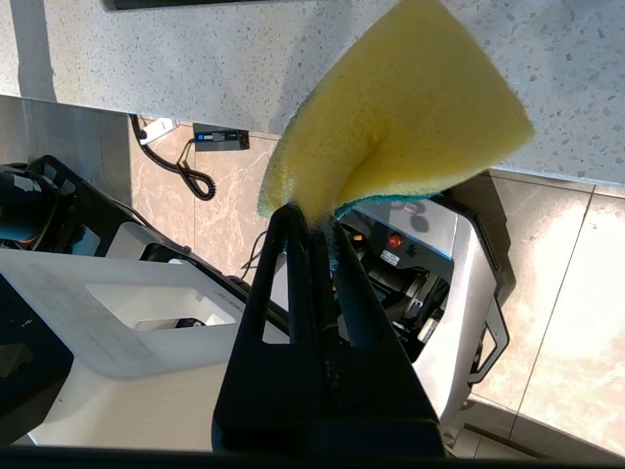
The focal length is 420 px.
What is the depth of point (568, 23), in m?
0.225
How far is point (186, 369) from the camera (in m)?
0.263
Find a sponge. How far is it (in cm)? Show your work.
Pixel: (409, 121)
Endpoints: (291, 202), (486, 55)
Span in the image = sqrt((486 - 291)**2 + (202 - 55)**2) = 244 px
True span ~ 8.3 cm
Distance from the camera = focal length * true span / span in the image = 420 * 8.3 / 244 = 14.3 cm
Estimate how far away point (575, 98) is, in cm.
23.0
